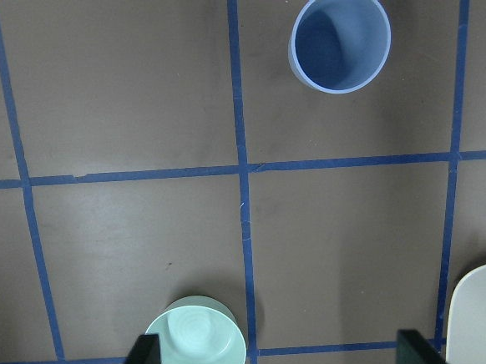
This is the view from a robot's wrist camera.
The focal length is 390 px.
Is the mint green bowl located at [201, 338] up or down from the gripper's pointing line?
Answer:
Down.
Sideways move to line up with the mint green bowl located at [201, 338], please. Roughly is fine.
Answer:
Left: 7 centimetres.
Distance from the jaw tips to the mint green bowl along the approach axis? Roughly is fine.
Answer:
Approx. 31 centimetres.
